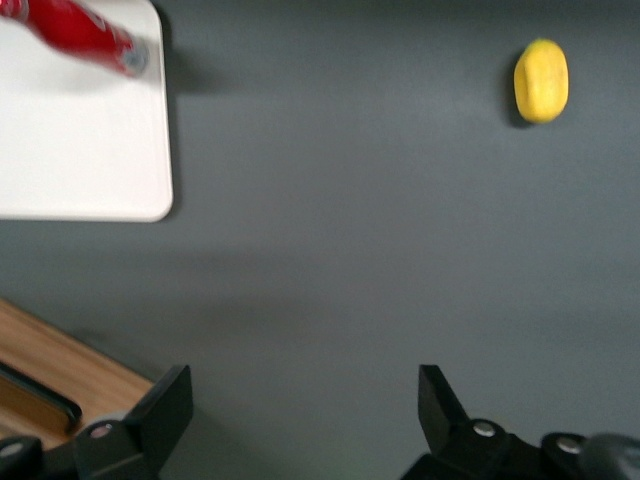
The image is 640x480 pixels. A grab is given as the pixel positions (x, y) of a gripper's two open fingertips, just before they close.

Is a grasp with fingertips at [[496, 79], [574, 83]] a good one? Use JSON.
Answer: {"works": true}

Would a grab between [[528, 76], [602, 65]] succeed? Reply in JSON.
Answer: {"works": false, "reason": "finger_hits_object"}

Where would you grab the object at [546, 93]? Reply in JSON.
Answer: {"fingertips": [[496, 89], [574, 77]]}

